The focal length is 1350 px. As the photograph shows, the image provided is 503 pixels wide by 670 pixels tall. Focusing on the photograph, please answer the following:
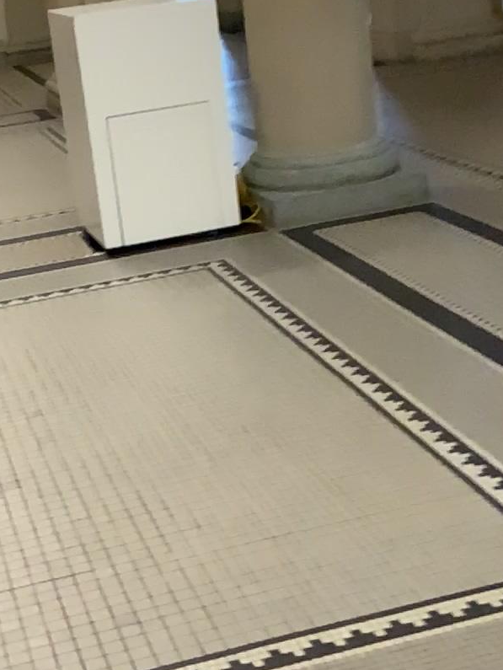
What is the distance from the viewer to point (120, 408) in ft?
12.7

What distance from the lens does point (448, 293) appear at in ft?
14.9

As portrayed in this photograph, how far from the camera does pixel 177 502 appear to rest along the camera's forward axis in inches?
127

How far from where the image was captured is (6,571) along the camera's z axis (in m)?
2.96

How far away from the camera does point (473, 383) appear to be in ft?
12.3

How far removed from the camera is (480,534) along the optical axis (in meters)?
2.91

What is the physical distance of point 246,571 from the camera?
113 inches

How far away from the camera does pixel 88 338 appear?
4.54 metres
